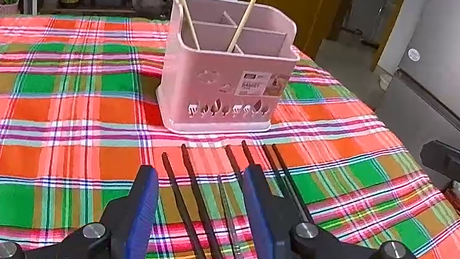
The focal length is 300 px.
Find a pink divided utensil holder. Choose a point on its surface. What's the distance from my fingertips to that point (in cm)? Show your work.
Where the fingertips would meet: at (202, 173), depth ≈ 13.1 cm
Pink divided utensil holder: at (210, 89), depth ≈ 33.8 cm
Ahead = object depth − fingertip depth = 33.8 − 13.1 = 20.7 cm
Right of the fingertips ≈ 0.8 cm
Down from the fingertips ≈ -4.1 cm
Straight-line distance = √(ahead² + right² + down²) = √(20.7² + 0.8² + (-4.1)²) = 21.1 cm
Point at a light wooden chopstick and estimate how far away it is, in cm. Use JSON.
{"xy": [183, 1], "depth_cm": 32.0}
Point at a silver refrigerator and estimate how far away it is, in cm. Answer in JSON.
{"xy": [419, 109], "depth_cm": 98.7}
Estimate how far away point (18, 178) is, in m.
0.241
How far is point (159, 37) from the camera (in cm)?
58.6
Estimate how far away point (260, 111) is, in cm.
38.4
